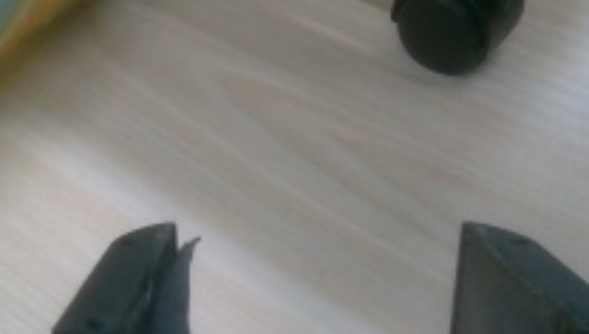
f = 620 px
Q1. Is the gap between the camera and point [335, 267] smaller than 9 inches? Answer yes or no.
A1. Yes

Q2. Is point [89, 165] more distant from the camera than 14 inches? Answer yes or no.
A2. No

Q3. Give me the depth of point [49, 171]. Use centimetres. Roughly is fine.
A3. 20 centimetres

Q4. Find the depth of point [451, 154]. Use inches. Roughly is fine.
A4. 8 inches

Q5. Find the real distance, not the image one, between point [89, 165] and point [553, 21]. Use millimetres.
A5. 178 millimetres

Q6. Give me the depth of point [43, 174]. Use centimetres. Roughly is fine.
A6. 20 centimetres

